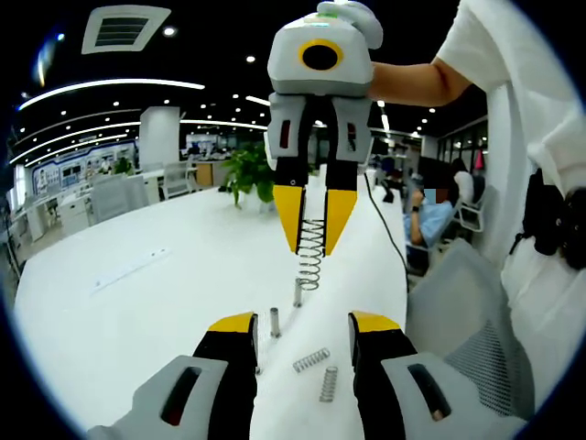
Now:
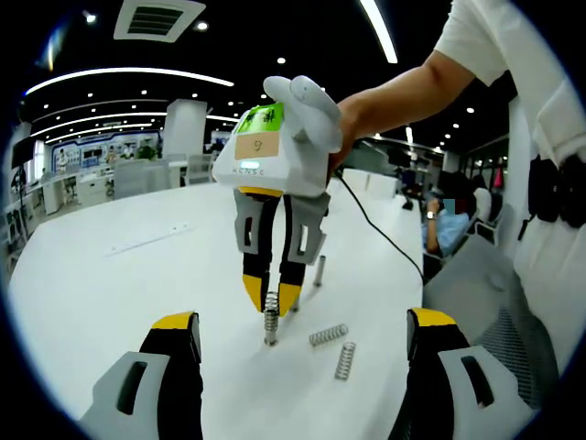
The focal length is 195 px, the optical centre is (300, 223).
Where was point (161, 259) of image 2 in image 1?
[145, 293]
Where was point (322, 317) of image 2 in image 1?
[304, 341]
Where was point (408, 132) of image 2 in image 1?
[384, 119]
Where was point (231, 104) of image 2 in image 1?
[203, 106]
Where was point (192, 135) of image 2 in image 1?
[167, 142]
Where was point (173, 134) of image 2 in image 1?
[148, 142]
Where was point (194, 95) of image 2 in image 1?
[166, 102]
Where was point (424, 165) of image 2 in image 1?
[402, 151]
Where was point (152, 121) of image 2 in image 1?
[127, 131]
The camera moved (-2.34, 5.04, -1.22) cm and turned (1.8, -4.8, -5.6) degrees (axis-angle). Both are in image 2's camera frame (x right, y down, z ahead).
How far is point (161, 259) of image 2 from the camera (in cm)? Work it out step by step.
In image 1: (145, 293)
Lens distortion: too large to triangulate
Depth by eye ≈ 33.3 cm
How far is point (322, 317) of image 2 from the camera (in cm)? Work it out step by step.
In image 1: (304, 341)
Lens distortion: too large to triangulate
Depth by eye ≈ 26.7 cm
